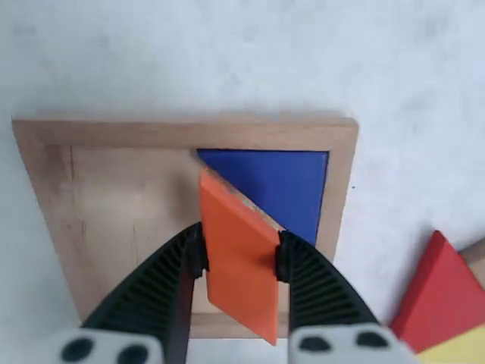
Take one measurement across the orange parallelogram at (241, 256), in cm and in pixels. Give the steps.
True size ≈ 2.6 cm
Opposite edges: (207, 260), (275, 254)
Size in pixels = √((275 - 207)² + (260 - 254)²) = 68 px
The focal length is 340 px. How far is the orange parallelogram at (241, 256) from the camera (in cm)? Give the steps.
Depth = focal length × true size / size in pixels = 340 × 2.6 / 68 = 13.0 cm
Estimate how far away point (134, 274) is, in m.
0.096
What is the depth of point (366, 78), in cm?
12.3
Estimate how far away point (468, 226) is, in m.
0.163
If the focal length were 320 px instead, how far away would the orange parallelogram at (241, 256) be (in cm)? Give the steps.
Depth = focal length × true size / size in pixels = 320 × 2.6 / 68 = 12.2 cm
